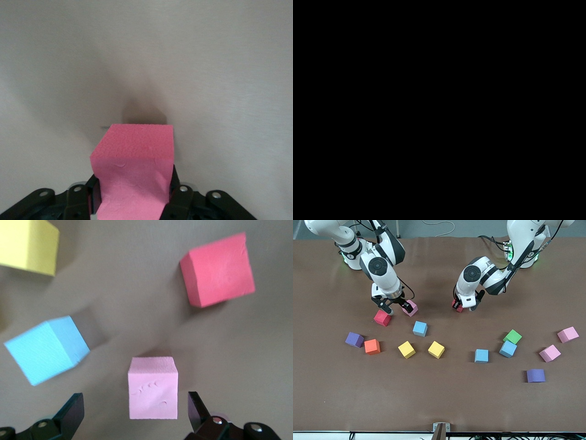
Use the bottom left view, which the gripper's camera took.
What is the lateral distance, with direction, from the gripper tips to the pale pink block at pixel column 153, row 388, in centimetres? 1.8 centimetres to the right.
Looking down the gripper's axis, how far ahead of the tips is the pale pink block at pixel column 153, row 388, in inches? 1.7 inches.
